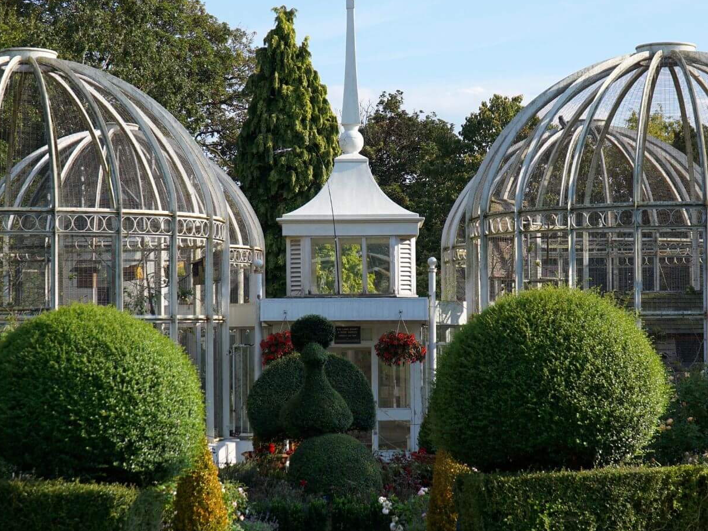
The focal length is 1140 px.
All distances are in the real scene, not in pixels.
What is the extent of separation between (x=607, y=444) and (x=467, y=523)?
128cm

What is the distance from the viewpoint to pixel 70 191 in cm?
1711

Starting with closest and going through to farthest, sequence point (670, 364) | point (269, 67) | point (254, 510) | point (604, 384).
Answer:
point (604, 384) → point (254, 510) → point (670, 364) → point (269, 67)

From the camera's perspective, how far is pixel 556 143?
19.1m

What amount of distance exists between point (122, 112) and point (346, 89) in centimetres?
613

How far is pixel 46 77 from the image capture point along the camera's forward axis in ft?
57.0

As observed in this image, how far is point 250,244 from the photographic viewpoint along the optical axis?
2251 centimetres

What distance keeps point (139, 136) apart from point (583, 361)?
475 inches

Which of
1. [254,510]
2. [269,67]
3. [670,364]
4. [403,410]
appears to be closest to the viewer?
[254,510]

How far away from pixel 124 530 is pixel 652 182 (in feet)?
45.2

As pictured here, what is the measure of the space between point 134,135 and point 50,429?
33.3ft

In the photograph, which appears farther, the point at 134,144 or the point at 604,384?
the point at 134,144

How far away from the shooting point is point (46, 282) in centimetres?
1694

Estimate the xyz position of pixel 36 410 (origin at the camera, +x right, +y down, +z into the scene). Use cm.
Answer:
(-248, 113, 890)

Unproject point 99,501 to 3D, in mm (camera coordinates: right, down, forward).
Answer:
(-1940, 1800, 8663)

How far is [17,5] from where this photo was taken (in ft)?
117

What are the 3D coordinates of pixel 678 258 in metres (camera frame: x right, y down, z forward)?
(5.61, -0.12, 19.75)

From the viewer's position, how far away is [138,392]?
9.04 metres

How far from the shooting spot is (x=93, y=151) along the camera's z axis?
18.1 meters

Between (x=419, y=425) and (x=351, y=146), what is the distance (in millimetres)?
6114

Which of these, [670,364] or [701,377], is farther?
[670,364]

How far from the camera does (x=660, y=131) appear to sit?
18.2m
